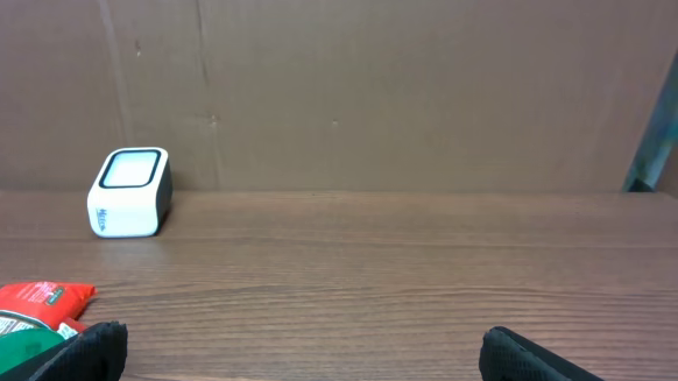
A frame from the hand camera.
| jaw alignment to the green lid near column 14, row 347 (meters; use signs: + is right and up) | -0.175, -0.101 |
